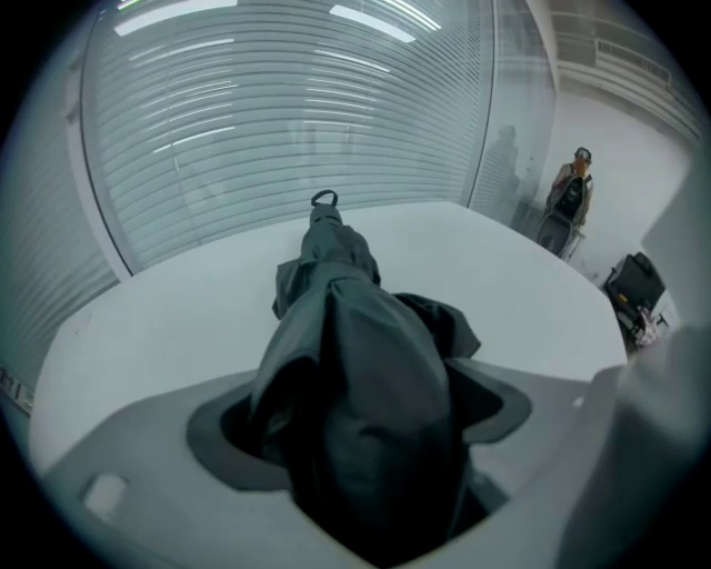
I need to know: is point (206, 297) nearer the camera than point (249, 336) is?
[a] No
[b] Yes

[a]

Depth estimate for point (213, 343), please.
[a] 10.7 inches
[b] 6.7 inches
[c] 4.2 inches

[b]

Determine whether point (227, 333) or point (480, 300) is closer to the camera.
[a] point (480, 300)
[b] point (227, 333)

[b]

